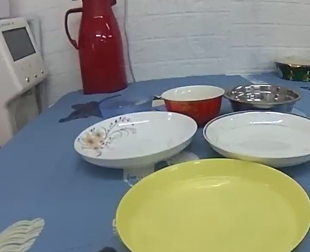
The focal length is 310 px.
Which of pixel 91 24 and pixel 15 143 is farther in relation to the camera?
pixel 91 24

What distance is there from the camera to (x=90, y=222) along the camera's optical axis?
12.14 inches

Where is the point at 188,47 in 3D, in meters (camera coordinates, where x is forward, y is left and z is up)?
(0.965, -0.098, 0.251)

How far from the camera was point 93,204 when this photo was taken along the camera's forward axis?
34.1cm

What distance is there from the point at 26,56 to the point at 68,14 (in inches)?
6.74

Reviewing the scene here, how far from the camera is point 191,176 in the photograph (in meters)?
0.353

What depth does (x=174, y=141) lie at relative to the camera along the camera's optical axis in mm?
457

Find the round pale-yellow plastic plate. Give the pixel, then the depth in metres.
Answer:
[213, 218], 0.285 metres

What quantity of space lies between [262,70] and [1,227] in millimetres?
893

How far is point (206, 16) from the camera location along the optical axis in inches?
36.64

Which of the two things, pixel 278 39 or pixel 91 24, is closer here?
pixel 91 24

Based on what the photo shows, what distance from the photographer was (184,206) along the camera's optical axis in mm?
308

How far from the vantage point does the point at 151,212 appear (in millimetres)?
304

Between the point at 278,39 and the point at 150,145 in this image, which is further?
the point at 278,39

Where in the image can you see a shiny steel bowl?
(262, 98)

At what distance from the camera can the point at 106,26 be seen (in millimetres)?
866

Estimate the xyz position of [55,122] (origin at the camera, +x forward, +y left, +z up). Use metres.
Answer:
(0.675, 0.224, 0.014)

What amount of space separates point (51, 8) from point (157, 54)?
391 mm

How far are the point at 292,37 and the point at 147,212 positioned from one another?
865 mm
